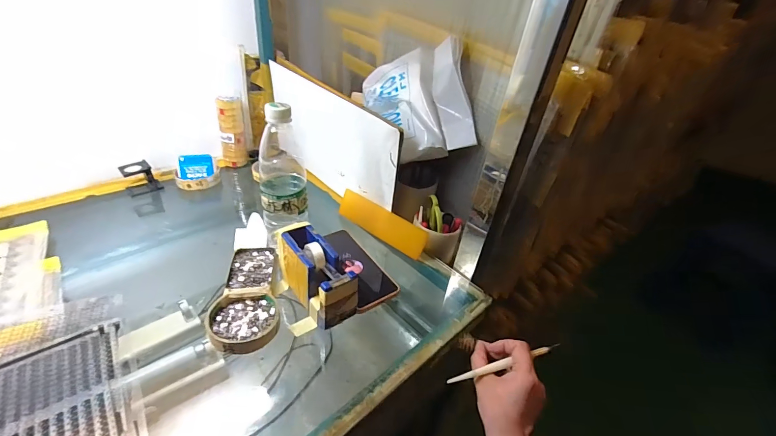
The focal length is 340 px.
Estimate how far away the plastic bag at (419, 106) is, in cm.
57.1
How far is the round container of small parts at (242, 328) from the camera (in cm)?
40.9
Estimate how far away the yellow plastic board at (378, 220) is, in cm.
58.7
